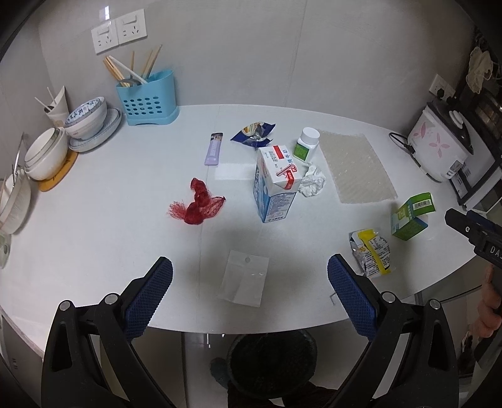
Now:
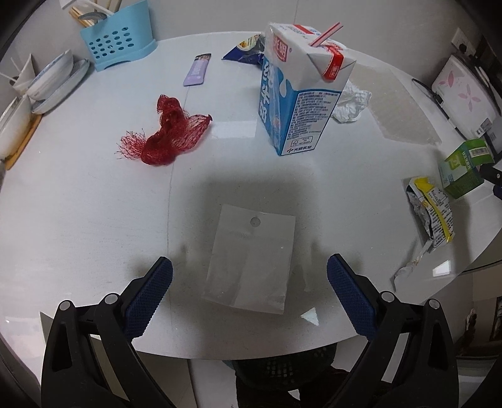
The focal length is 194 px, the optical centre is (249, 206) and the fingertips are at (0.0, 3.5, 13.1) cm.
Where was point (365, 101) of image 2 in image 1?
[321, 184]
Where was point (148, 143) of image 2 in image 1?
[187, 211]
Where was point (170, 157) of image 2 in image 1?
[200, 220]
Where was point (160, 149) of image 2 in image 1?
[194, 215]
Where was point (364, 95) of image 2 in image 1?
[321, 180]
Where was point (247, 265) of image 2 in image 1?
[242, 281]
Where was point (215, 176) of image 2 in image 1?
[226, 233]
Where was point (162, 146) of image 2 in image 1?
[196, 213]
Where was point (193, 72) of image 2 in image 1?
[211, 153]
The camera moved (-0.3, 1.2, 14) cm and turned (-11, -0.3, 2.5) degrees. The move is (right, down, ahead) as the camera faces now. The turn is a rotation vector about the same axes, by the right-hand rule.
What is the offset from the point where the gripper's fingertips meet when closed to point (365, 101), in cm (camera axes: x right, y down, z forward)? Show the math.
Same point in image 1: (321, 184)
Lens distortion: too large to triangulate
Estimated depth ≈ 15.7 cm
Right of the camera ≈ 12.5 cm
Down from the camera ≈ -11.2 cm
Offset = (right, down, depth) − fingertips = (12.5, -11.2, 15.7) − (0.0, 3.5, 13.1) = (12.5, -14.7, 2.6) cm
If I closed now, would that point be between the fingertips? no
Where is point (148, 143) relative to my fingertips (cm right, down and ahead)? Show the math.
Same point in image 1: (187, 211)
Lens distortion: too large to triangulate
Estimated depth ≈ 15.3 cm
Right of the camera ≈ -9.2 cm
Down from the camera ≈ -5.7 cm
Offset = (right, down, depth) − fingertips = (-9.2, -5.7, 15.3) − (0.0, 3.5, 13.1) = (-9.2, -9.2, 2.2) cm
If I closed now, would that point be between the fingertips? no
